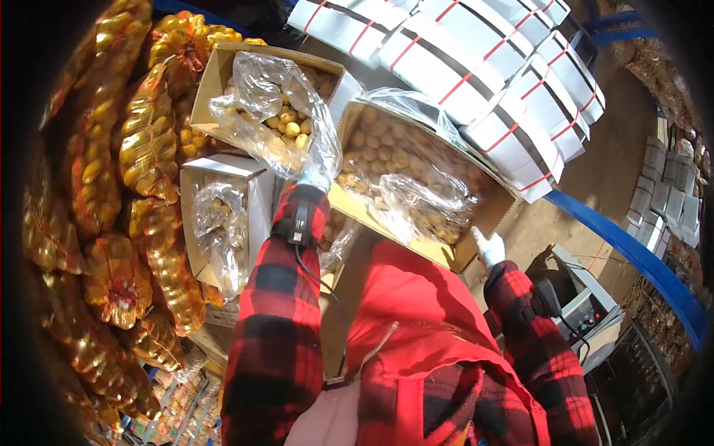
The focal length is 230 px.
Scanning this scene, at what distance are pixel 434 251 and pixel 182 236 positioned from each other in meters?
0.773

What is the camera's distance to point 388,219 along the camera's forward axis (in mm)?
528

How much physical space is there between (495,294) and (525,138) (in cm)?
60.9

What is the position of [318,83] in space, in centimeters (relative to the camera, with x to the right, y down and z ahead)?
(-12.8, -38.1, 46.4)

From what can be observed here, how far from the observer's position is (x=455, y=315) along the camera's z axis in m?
0.501

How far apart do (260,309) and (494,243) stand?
0.459 m

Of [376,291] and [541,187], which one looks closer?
[376,291]

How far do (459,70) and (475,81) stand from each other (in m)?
0.067

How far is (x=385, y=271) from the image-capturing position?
2.102 ft

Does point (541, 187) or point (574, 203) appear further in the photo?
point (541, 187)

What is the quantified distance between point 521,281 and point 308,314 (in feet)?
1.174

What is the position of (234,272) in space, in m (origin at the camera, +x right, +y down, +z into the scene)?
(-0.426, 0.114, 0.622)

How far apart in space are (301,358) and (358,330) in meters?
0.283

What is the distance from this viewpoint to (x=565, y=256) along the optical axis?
1.003 metres

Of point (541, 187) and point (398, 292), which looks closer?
point (398, 292)

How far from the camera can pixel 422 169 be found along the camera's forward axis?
54.4cm

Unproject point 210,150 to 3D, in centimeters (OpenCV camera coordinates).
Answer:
(-59.1, -31.9, 65.4)

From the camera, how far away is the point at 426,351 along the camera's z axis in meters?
0.236

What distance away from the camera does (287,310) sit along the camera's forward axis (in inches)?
10.45

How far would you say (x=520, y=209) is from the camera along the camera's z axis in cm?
115.5

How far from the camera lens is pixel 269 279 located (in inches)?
11.74
